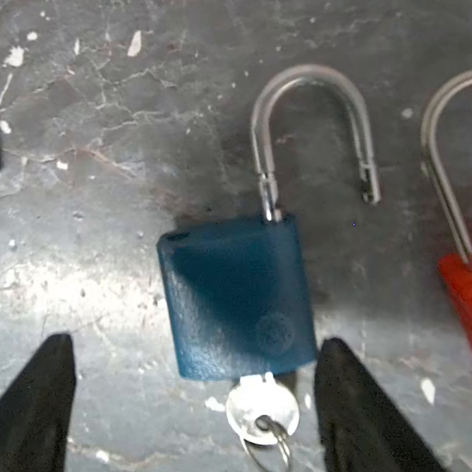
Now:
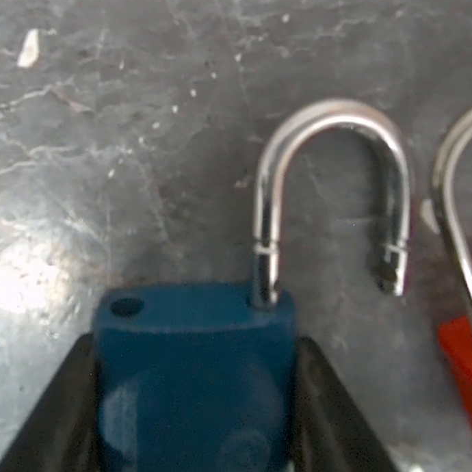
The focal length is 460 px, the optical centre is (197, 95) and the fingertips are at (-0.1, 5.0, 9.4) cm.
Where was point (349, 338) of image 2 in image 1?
[366, 264]
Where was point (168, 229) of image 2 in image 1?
[228, 173]
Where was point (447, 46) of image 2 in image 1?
[437, 38]
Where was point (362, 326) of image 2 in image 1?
[376, 256]
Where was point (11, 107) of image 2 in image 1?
[122, 83]
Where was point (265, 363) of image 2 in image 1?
[280, 263]
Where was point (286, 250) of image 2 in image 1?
[311, 190]
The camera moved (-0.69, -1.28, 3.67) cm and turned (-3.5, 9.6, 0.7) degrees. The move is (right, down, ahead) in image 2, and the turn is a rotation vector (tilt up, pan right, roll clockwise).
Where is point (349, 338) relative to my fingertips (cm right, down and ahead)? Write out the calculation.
Match in image 1: (366, 264)
Lens distortion: small
Corrected for the turn = (366, 264) rotated by (3.5, -9.6, -0.7) degrees = (282, 224)
Shift in y = 224 - 338 = -114 px
Pixels from centre = 224 - 95 = 129 px
Depth = (focal length * move down - pixels from centre * move ahead) / shift = (460 * (-1.28) - 129 * 3.67) / (-114) = (-588.8 - 473.43) / (-114) = -1062.23 / (-114) = 9.3 cm
Right of the camera: about 3.1 cm
Down from the camera: about 4.6 cm
Offset = (right, down, depth) - fingertips = (3.1, 4.6, 9.3) - (-0.1, 5.0, 9.4) = (3.2, -0.4, -0.1) cm
Is that point where the fingertips would close? maybe
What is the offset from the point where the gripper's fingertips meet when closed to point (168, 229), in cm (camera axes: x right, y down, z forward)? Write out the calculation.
Match in image 1: (228, 173)
Lens distortion: small
Corrected for the turn = (228, 173) rotated by (3.5, -9.6, -0.7) degrees = (152, 145)
Shift in y = 145 - 229 = -84 px
Pixels from centre = 145 - 95 = 50 px
Depth = (focal length * move down - pixels from centre * move ahead) / shift = (460 * (-1.28) - 50 * 3.67) / (-84) = (-588.8 - 183.5) / (-84) = -772.3 / (-84) = 9.2 cm
Right of the camera: about -0.6 cm
Down from the camera: about 2.5 cm
Offset = (right, down, depth) - fingertips = (-0.6, 2.5, 9.2) - (-0.1, 5.0, 9.4) = (-0.5, -2.5, -0.2) cm
Is that point where the fingertips would close? no
